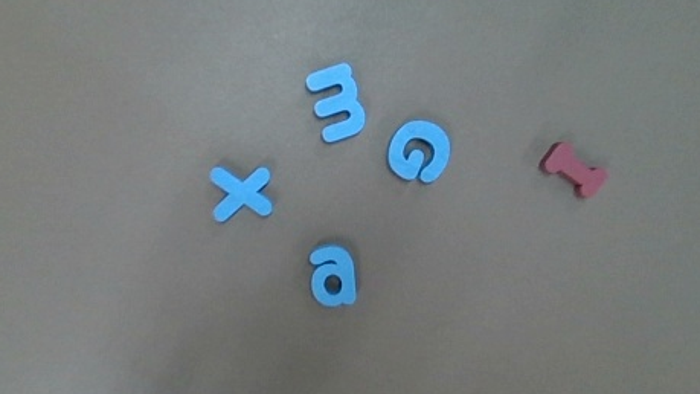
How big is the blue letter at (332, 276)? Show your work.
Real size ≈ 3.4 cm
Opposite edges: (331, 244), (334, 305)
Size in the image = √((334 − 331)² + (305 − 244)²) = 61 px
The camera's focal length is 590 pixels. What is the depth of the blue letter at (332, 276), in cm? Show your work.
Depth = focal length × real size / size in the image = 590 × 3.4 / 61 = 32.9 cm
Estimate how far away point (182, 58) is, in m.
0.307
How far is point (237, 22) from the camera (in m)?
0.303
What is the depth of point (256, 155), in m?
0.316
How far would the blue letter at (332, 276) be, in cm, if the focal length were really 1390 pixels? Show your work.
Depth = focal length × real size / size in the image = 1390 × 3.4 / 61 = 77.5 cm
